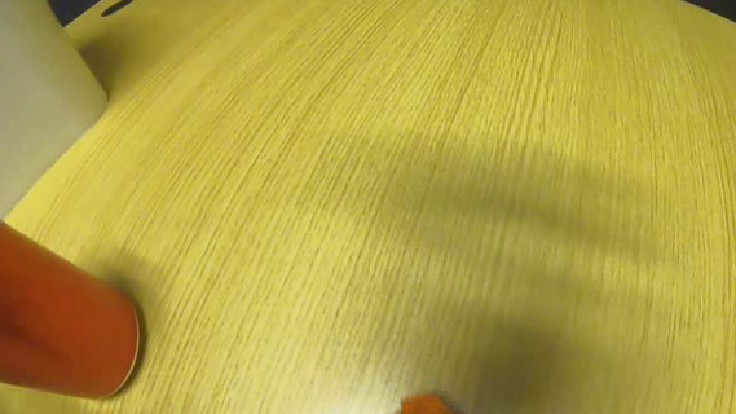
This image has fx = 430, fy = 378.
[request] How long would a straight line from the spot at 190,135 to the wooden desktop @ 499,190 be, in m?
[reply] 0.19 meters
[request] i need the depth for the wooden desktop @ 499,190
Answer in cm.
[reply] 19 centimeters
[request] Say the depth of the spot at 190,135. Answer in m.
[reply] 0.25 meters
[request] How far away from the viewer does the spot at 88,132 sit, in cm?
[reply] 28 centimeters
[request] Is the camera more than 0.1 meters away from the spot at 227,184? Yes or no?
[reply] yes
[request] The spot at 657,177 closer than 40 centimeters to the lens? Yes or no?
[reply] yes
